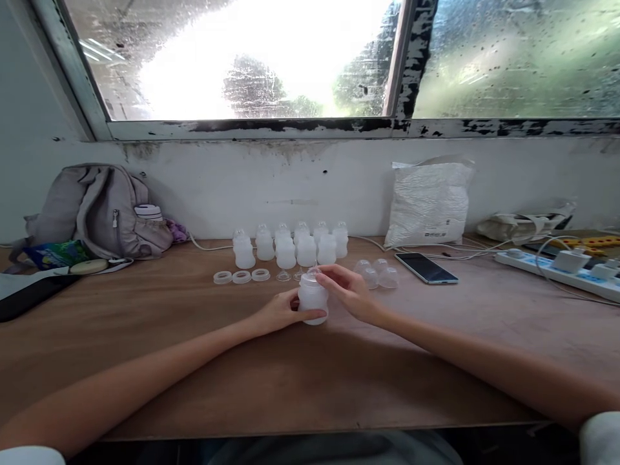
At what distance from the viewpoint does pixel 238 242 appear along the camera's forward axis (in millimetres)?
497

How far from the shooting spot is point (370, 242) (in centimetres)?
70.4

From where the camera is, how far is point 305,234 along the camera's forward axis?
53.4cm

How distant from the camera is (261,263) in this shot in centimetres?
55.3

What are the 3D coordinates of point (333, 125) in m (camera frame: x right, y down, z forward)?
(0.069, -0.423, 0.623)

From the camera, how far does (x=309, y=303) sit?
0.323 m

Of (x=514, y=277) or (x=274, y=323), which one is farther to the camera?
(x=514, y=277)

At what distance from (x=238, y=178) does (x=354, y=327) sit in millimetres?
615

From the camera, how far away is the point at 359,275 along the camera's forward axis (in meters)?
0.314

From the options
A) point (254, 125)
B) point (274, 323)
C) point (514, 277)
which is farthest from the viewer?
point (254, 125)

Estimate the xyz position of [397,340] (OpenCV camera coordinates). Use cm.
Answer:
(13.0, 21.5, 31.7)

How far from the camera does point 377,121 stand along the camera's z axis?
2.092 feet

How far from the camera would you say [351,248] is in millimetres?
687

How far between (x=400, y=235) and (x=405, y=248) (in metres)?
0.055

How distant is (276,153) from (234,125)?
0.165m

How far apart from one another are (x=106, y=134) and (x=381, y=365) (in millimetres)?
979

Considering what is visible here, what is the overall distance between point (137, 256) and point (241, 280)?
1.261 ft

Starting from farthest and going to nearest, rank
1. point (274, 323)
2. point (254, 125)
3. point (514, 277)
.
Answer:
point (254, 125) > point (514, 277) > point (274, 323)

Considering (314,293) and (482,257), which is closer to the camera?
(314,293)

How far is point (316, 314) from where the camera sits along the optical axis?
31.9 centimetres

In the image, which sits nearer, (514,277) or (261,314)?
(261,314)

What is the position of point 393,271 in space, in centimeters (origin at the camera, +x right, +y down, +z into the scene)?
(17.9, 11.3, 45.8)

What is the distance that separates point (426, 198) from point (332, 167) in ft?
0.976
